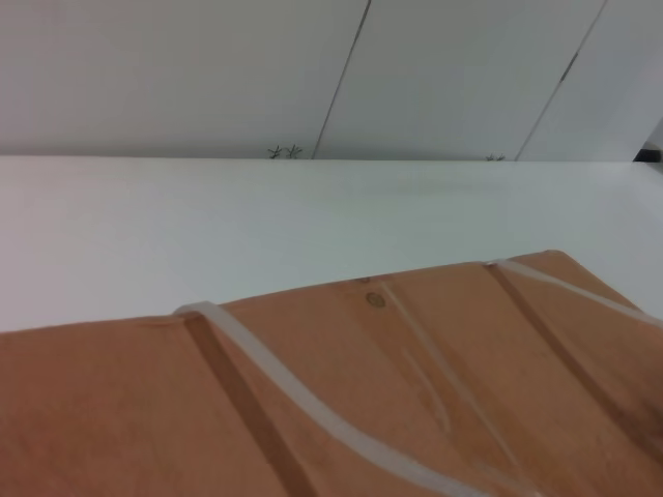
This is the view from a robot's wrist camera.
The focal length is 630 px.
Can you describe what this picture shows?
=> A brown, cardboard-like surface with pale strips running across it fills the lower part of the view, in front of a smooth white surface and pale grey panels with dark seams.
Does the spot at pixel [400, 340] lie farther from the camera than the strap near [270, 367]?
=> Yes
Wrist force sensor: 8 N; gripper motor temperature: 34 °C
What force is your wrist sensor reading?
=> My wrist force sensor is reading 8 N.
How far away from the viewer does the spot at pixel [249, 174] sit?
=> 572mm
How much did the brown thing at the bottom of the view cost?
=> I can't tell its price from a photo.
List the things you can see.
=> A brown cardboard-like object, pale strips across it, a white surface, pale panels with dark seams, small dark star-like marks, and something dark at the right edge.
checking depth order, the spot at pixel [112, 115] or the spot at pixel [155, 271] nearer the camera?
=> The spot at pixel [155, 271]
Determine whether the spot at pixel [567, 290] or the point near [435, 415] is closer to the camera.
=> The point near [435, 415]
